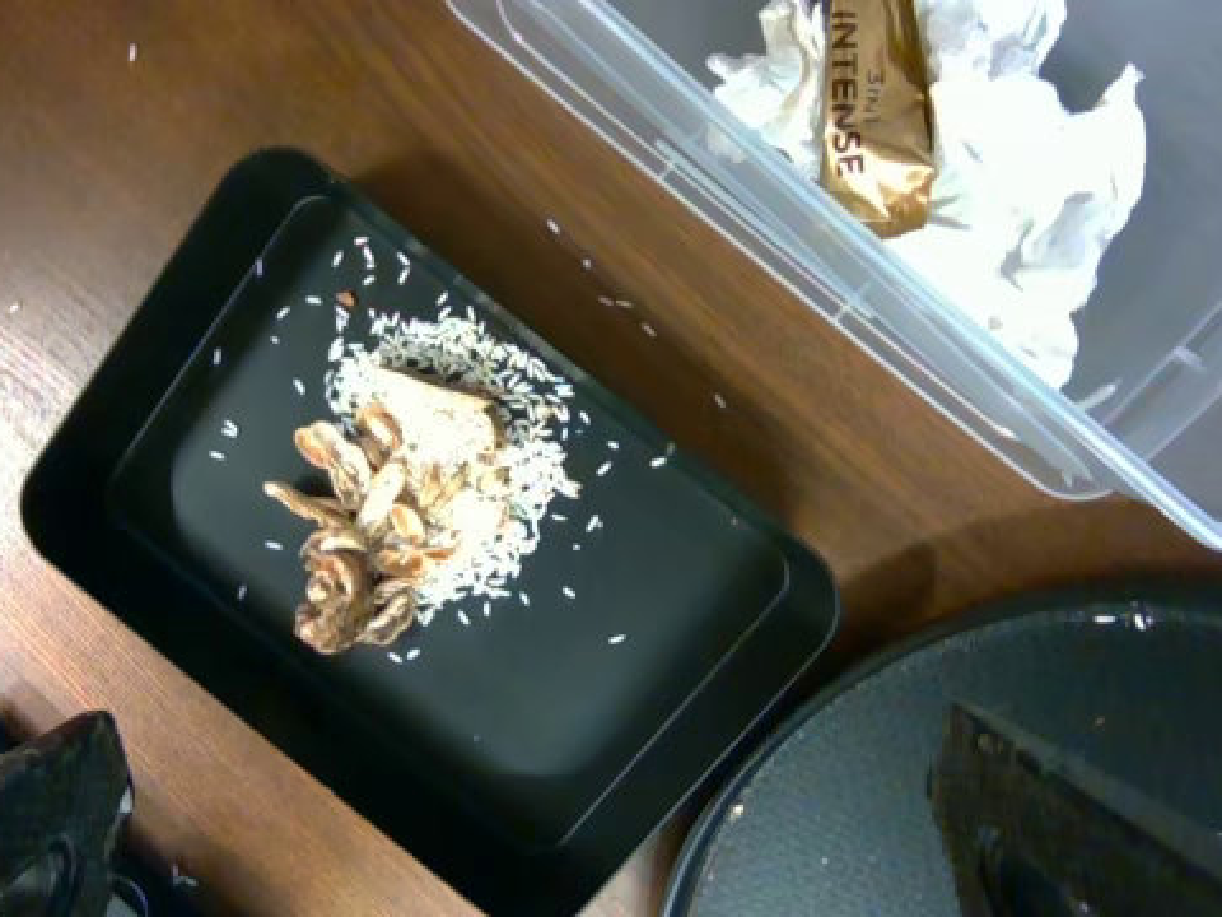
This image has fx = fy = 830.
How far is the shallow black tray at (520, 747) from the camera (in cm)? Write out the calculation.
True size ≈ 28.2 cm
Edges: (131, 323), (703, 774)
Apparent size = √((703 − 131)² + (774 − 323)²) = 728 px
Distance from the camera = focal length × true size / apparent size = 830 × 28.2 / 728 = 32.2 cm
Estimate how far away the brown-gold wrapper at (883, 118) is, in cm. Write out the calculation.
True size ≈ 3.5 cm
Edges: (826, 118), (930, 118)
Apparent size = 930 − 826 = 104 px
Distance from the camera = focal length × true size / apparent size = 830 × 3.5 / 104 = 27.9 cm
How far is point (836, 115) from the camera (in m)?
0.28
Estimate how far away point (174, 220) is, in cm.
33.9
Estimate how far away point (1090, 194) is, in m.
0.28
